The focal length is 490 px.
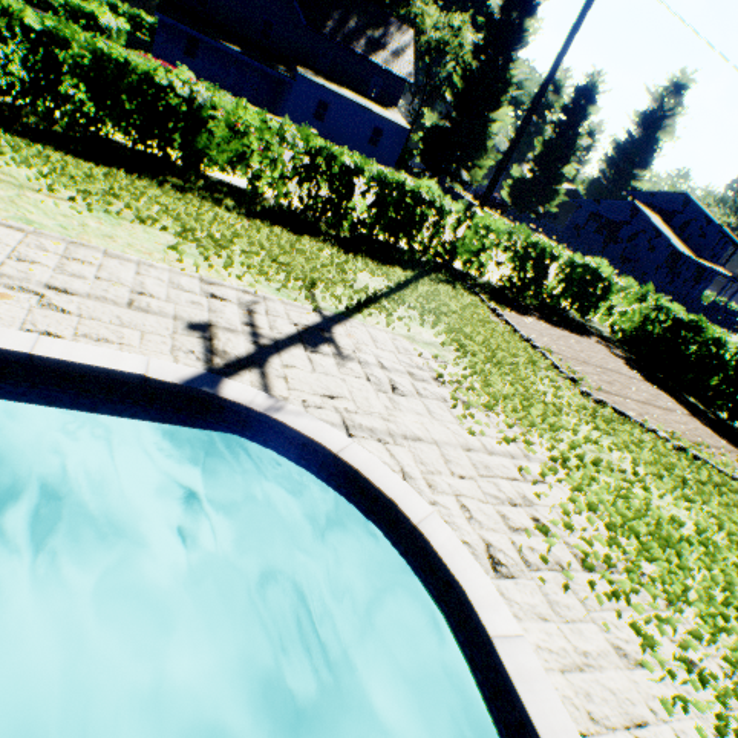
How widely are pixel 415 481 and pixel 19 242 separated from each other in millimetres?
4840

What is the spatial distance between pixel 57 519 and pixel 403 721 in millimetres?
3689

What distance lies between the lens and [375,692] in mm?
4331

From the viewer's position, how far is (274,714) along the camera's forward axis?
5.15 metres

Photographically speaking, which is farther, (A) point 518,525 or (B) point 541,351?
(B) point 541,351

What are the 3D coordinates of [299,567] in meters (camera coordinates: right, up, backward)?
(-0.71, -2.01, -4.93)

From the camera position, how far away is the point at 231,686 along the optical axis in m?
5.21

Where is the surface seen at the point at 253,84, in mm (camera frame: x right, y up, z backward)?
(-9669, 23672, -40830)

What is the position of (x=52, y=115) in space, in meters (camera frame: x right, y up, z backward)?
(-5.88, 4.70, -9.00)

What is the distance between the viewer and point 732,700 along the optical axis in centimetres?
387

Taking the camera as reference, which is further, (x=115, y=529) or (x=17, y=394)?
(x=115, y=529)

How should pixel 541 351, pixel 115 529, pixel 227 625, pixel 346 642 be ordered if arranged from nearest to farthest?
pixel 346 642
pixel 115 529
pixel 227 625
pixel 541 351

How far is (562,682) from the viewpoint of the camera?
10.8ft

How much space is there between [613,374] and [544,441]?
625 centimetres

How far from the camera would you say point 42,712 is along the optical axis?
14.2ft

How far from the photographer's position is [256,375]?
4924mm

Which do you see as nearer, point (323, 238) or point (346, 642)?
point (346, 642)

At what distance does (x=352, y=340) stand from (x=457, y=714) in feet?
14.5

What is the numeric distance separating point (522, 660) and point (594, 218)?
56.2 meters

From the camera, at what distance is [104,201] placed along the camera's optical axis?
713cm

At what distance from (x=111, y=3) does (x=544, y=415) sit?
7116cm

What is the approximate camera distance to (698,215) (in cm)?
5371

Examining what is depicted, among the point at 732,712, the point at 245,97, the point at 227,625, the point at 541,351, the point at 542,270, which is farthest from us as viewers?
the point at 245,97
